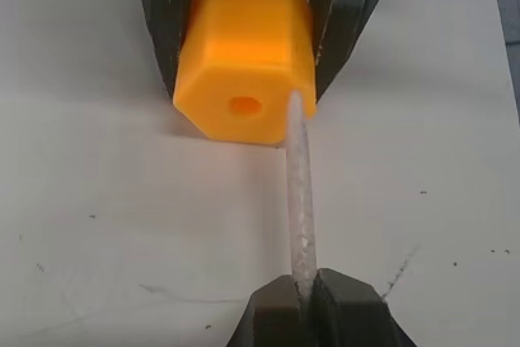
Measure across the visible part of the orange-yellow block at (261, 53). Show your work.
True size ≈ 2.8 cm
Edge pixels: (182, 47), (311, 57)
Size in the image = √((311 − 182)² + (57 − 47)²) = 129 px
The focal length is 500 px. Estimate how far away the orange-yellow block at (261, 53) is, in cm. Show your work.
Distance from the camera = focal length × true size ÷ size in the image = 500 × 2.8 ÷ 129 = 10.9 cm
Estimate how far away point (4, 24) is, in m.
0.126
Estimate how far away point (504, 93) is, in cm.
14.7
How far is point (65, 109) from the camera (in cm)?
12.1
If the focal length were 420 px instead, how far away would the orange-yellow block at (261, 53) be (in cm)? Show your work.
Distance from the camera = focal length × true size ÷ size in the image = 420 × 2.8 ÷ 129 = 9.1 cm
